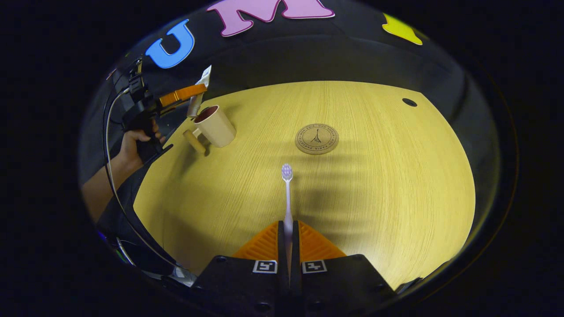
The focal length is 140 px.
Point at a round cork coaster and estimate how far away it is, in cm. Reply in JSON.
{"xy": [318, 135], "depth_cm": 29.7}
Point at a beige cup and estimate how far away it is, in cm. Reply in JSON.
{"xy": [212, 123], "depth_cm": 29.1}
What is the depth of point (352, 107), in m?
0.328
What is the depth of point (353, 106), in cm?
32.9
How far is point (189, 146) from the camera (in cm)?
40.4
